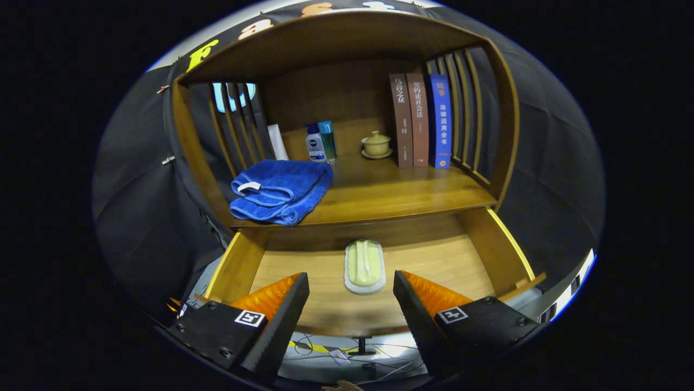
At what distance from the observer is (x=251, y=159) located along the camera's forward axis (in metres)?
0.407

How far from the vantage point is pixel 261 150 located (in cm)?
44.8

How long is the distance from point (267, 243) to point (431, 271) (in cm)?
38.0

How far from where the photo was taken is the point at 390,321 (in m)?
0.221

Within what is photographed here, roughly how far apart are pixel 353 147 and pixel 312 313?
524 mm

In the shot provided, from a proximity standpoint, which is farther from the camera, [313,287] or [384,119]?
[384,119]

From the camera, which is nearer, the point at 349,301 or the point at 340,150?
the point at 349,301

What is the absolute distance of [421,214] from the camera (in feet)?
0.870

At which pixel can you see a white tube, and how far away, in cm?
(278, 142), 45.3 cm

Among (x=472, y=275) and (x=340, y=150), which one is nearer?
(x=472, y=275)

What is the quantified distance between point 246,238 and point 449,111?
52.9 cm

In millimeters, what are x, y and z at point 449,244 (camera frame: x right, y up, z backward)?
(209, -101, -325)

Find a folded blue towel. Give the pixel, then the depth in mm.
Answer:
(282,190), 289 mm

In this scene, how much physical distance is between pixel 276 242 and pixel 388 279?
281mm

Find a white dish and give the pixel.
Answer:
(365,266)

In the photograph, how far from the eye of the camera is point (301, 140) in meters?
0.534

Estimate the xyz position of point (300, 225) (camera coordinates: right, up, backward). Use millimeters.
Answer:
(-83, -43, -283)

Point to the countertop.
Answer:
(400,193)

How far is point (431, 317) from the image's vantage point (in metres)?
0.066

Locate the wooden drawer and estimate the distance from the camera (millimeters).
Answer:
[488,245], 251 millimeters

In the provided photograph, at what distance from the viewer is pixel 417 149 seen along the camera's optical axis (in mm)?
375

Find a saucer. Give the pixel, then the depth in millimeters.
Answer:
[377, 155], 463 millimeters

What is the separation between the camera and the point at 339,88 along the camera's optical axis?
0.416 m
